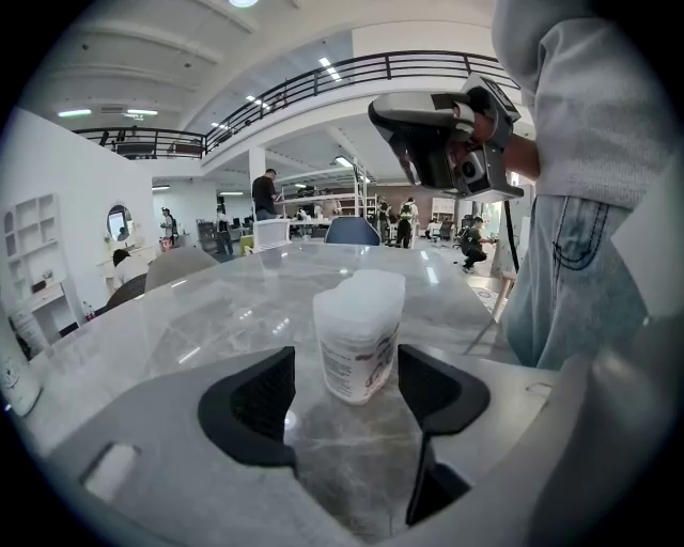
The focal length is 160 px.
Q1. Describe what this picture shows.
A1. A fisheye view past two black gripper jaws shows a whitish translucent container on a shiny grey marbled table, with a person in jeans holding a device at the right and people working in a large white room behind.

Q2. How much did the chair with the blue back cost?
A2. The photo doesn't show the chair's price, so I can't tell.

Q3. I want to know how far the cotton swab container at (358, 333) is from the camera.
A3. 0.3 feet

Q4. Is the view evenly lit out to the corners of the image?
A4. No, the corners are black.

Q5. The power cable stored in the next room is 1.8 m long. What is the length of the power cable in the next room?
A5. The power cable is 1.8 m long.

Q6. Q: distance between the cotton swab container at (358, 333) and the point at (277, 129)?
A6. 11.8 feet

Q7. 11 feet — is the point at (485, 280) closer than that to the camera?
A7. Yes

